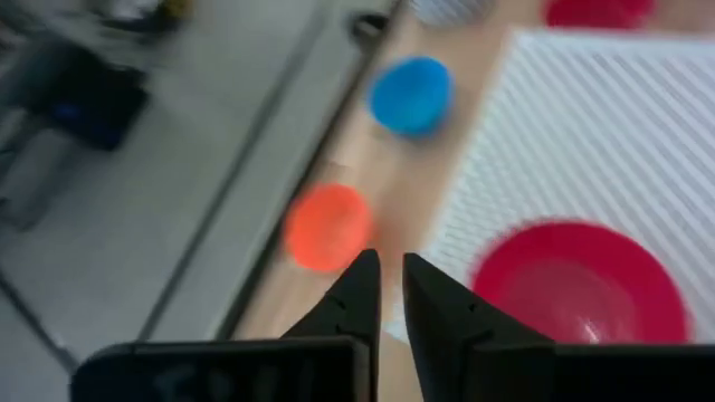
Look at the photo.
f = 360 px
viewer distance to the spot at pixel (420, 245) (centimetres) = 46
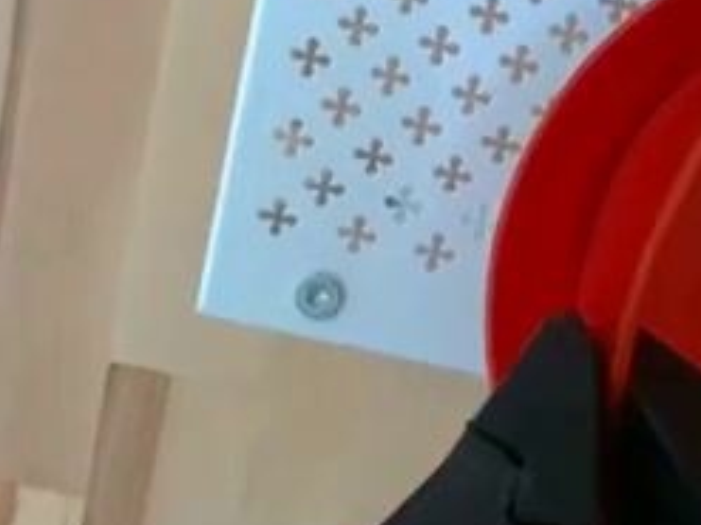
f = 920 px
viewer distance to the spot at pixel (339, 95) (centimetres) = 18
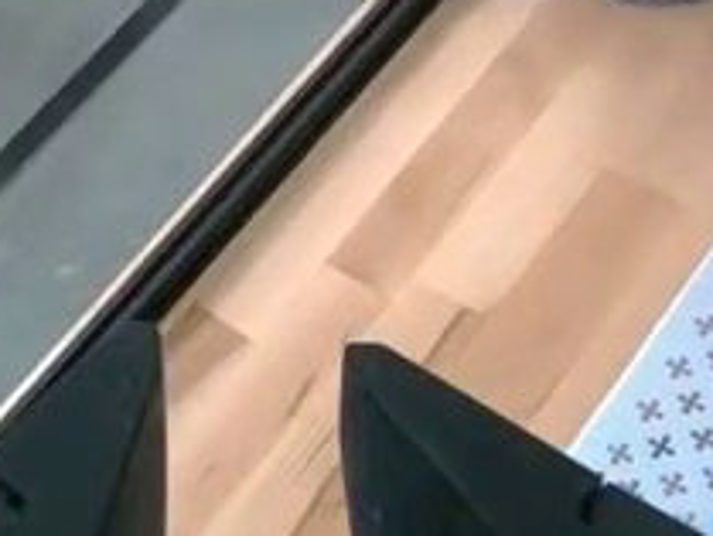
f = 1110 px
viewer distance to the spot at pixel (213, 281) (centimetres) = 57
